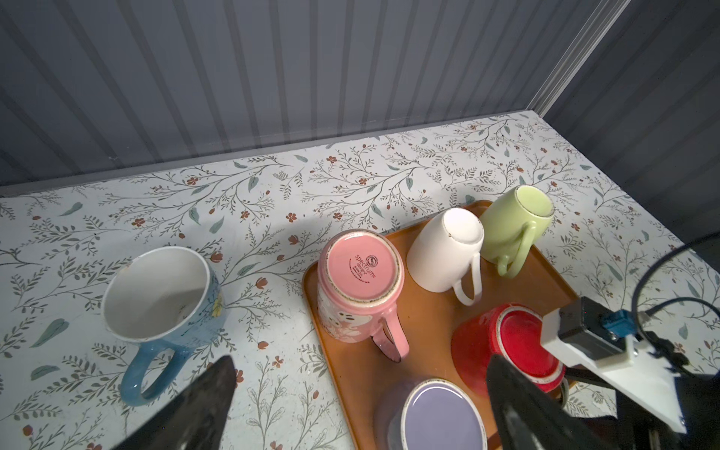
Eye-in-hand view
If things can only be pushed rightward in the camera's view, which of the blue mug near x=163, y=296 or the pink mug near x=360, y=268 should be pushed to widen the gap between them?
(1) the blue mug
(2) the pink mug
(2) the pink mug
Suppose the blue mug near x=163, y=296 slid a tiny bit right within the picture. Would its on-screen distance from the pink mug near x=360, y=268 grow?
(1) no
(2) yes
(1) no
